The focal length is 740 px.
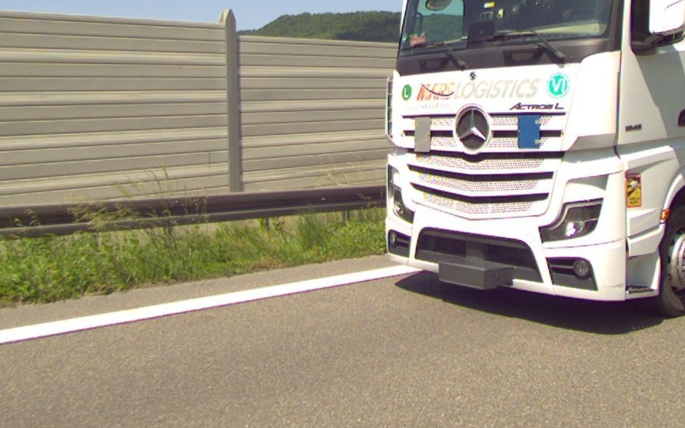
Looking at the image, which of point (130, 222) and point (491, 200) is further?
point (130, 222)

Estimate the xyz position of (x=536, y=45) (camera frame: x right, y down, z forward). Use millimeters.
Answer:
(1557, -1309, 5929)

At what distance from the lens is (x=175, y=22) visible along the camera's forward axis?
9.78 metres

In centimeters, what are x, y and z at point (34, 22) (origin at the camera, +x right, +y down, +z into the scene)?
(-368, -219, 858)

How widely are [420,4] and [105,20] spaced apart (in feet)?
13.8

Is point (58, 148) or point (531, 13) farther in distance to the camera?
point (58, 148)

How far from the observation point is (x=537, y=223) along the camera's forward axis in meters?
6.08

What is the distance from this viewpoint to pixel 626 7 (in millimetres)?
5628

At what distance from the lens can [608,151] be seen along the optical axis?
572 centimetres

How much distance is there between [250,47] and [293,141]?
61.6 inches

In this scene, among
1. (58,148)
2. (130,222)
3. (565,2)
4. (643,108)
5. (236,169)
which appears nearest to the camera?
(643,108)

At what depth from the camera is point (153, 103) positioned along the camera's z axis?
31.9ft

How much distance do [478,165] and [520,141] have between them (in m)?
0.49

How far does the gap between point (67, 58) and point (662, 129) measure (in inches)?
264

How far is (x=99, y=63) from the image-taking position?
917 cm

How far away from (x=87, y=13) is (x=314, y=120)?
12.8ft

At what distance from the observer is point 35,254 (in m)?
6.81

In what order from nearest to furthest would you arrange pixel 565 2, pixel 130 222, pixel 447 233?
pixel 447 233 < pixel 130 222 < pixel 565 2

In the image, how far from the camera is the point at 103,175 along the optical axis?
9344 millimetres

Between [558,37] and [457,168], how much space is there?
4.86ft

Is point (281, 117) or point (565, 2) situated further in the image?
point (281, 117)

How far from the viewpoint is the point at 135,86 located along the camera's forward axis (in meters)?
9.52

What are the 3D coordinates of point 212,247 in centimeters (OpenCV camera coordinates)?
(-136, 33, 779)
